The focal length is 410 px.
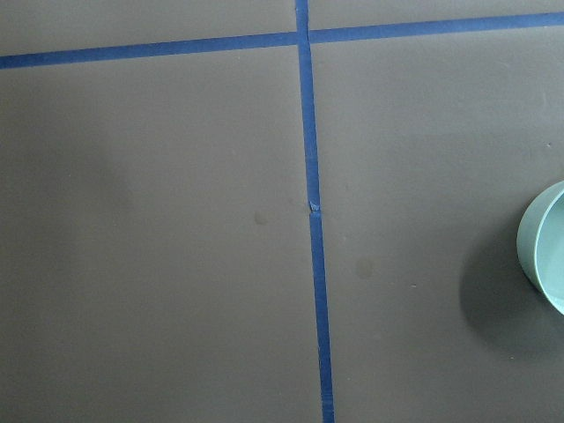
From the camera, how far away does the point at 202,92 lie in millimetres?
319

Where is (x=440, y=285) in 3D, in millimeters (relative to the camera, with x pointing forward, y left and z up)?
(333, -128, -58)

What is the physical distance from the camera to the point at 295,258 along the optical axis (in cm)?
33.1

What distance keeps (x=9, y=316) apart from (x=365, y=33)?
0.366m

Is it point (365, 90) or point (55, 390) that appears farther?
point (55, 390)

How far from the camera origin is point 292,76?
318mm

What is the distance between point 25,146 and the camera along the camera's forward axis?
0.324m

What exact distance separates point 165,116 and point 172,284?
134mm

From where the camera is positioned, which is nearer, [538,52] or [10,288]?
[538,52]

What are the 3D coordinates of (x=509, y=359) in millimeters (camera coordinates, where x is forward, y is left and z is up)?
(338, -188, -120)

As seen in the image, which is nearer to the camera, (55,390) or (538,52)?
(538,52)

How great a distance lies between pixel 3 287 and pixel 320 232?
263 mm

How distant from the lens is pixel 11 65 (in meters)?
0.318

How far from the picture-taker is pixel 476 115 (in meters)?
0.319

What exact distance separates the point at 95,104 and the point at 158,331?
0.189 metres

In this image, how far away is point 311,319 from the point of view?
33.6cm

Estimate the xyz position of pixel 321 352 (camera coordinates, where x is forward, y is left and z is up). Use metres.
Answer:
(0.339, -0.032, -0.114)

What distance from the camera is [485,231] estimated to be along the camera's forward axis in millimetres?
328

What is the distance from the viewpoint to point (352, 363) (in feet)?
1.113

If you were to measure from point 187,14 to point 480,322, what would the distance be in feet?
1.108

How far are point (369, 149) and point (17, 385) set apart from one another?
351mm
